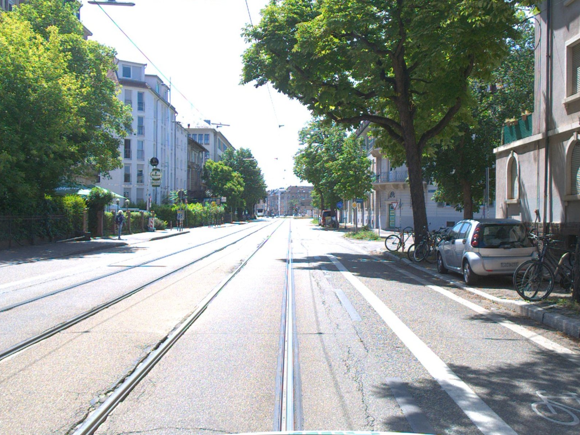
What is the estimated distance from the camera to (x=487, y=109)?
35210mm

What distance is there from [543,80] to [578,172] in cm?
416

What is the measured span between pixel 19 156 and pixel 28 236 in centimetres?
432

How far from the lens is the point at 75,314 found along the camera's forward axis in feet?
27.8

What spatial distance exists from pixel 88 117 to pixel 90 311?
20.0m

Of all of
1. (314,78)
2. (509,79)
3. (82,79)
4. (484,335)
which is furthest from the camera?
(509,79)

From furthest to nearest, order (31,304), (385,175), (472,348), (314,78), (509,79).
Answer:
(385,175), (509,79), (314,78), (31,304), (472,348)

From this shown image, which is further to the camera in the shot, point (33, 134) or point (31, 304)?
point (33, 134)

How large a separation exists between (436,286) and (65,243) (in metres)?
18.1

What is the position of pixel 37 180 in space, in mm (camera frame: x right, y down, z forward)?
(-10368, -1456, 24246)

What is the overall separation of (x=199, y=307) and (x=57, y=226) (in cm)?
2137

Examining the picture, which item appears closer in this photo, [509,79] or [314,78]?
[314,78]

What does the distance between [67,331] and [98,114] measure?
21.8 metres

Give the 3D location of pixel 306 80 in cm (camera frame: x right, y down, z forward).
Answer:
(62, -492, 2201)

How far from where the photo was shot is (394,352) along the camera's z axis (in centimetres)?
635

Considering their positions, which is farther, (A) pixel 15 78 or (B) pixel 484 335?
(A) pixel 15 78

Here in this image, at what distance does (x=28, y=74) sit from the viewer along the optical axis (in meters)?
22.0

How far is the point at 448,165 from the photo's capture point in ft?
119

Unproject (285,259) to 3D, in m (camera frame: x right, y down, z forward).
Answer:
(-0.14, 1.29, 19.00)

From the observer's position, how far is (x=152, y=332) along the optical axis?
7279 millimetres

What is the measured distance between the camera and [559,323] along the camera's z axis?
839 cm

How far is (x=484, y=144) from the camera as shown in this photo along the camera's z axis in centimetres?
3600

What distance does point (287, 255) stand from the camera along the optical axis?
20846mm
